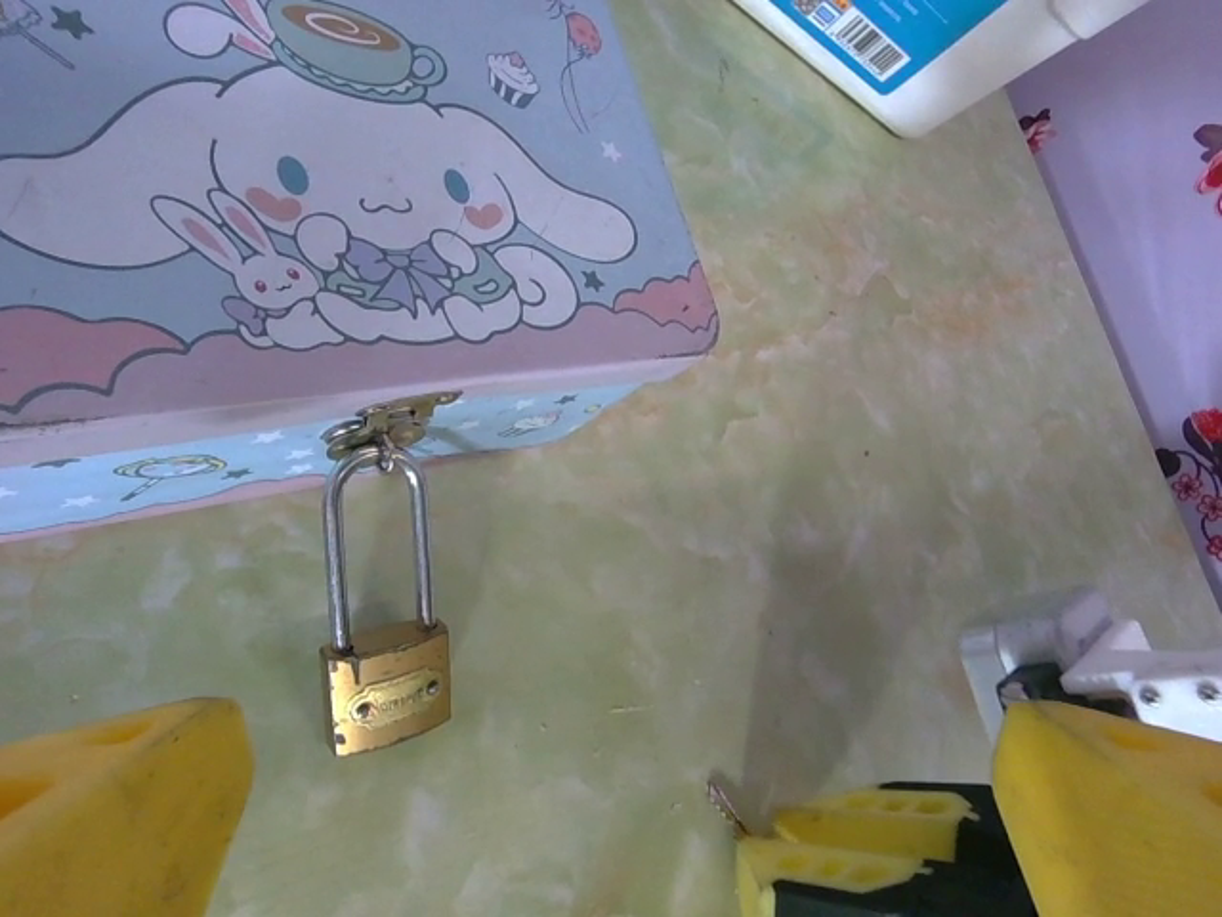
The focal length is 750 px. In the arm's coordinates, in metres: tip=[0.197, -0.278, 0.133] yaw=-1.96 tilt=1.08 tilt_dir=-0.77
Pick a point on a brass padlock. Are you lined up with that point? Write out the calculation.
Brass padlock: at (388, 673)
Spot straight below the gripper: (359, 741)
Offset right in the picture ≈ 0.002 m
Offset up in the picture ≈ 0.015 m
Picture right, in the arm's axes = (cos(yaw), sin(yaw)) = (cos(-1.96), sin(-1.96)) = (-0.379, -0.925)
Picture up, in the arm's axes = (-sin(yaw), cos(yaw)) = (0.925, -0.379)
Move = offset right × picture right + offset up × picture up = 0.002 × (-0.379, -0.925) + 0.015 × (0.925, -0.379) = (0.013, -0.008) m
New position = tip + move = (0.197, -0.278) + (0.013, -0.008) = (0.210, -0.286) m
Distance to move = √(0.013² + (-0.008)²) = 0.015 m
Lined up (within 0.02 m)? 0.015 < 0.02, so yes
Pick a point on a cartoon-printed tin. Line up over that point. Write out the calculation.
Cartoon-printed tin: at (287, 214)
Spot straight below the gripper: (359, 741)
Offset right in the picture ≈ -0.048 m
Offset up in the picture ≈ 0.085 m
Picture right, in the arm's axes = (cos(yaw), sin(yaw)) = (cos(-1.96), sin(-1.96)) = (-0.379, -0.925)
Picture up, in the arm's axes = (-sin(yaw), cos(yaw)) = (0.925, -0.379)
Move = offset right × picture right + offset up × picture up = -0.048 × (-0.379, -0.925) + 0.085 × (0.925, -0.379) = (0.097, 0.012) m
New position = tip + move = (0.197, -0.278) + (0.097, 0.012) = (0.294, -0.266) m
Distance to move = √(0.097² + 0.012²) = 0.098 m
Lined up before the move (within 0.02 m)? 0.098 ≥ 0.02, so no
